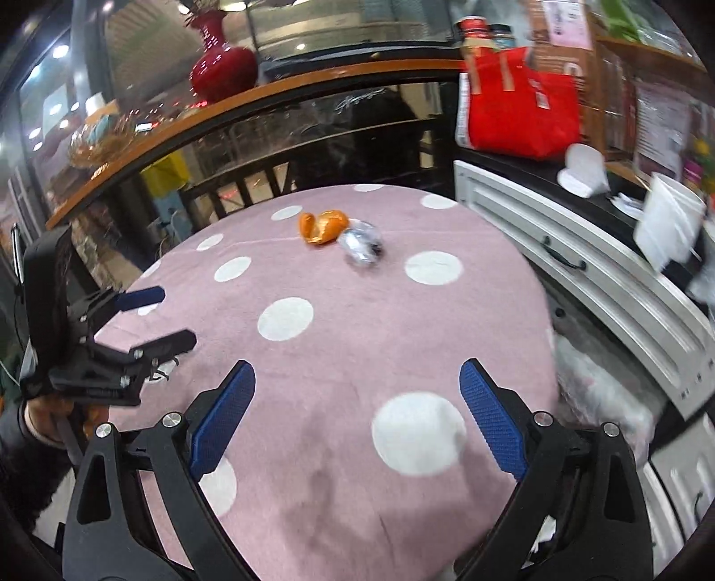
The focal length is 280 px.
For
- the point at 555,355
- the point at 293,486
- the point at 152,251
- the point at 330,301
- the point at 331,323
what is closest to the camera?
the point at 293,486

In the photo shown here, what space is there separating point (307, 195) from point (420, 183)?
2.873 ft

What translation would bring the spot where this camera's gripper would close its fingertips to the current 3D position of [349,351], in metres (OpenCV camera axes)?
(-0.010, 0.022, 0.125)

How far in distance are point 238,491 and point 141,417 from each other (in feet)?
0.556

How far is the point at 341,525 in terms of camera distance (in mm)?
134

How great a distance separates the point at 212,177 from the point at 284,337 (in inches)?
43.17

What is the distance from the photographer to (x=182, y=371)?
26.8 cm

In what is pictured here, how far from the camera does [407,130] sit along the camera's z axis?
3.812 ft

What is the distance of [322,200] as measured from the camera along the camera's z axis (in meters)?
0.582

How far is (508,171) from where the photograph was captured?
49.4 cm

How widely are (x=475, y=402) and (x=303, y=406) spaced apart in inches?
6.37

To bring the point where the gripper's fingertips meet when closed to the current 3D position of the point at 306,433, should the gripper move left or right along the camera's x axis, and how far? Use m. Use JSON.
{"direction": "left", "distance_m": 0.043}

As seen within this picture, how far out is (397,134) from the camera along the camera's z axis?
117.2cm

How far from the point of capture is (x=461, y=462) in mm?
154

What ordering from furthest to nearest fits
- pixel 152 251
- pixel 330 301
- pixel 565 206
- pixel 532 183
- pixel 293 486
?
pixel 152 251, pixel 532 183, pixel 565 206, pixel 330 301, pixel 293 486

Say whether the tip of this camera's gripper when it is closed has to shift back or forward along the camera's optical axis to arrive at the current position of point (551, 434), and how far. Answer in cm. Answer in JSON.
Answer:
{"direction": "back", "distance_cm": 7.0}

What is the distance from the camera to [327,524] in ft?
0.445

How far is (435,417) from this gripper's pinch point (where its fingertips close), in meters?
0.101

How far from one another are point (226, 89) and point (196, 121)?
0.313 m

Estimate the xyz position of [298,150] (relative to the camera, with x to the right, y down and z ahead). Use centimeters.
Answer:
(-27.3, -63.0, 111.4)

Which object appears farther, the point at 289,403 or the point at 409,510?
the point at 289,403

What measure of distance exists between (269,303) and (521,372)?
11.41 inches

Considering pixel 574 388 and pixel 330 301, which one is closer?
pixel 330 301

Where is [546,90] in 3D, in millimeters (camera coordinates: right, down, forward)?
(389, -414, 353)

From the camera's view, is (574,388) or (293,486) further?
(574,388)

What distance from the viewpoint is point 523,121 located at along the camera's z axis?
0.405m

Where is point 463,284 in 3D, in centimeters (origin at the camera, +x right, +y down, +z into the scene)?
(11.6, -0.6, 29.2)
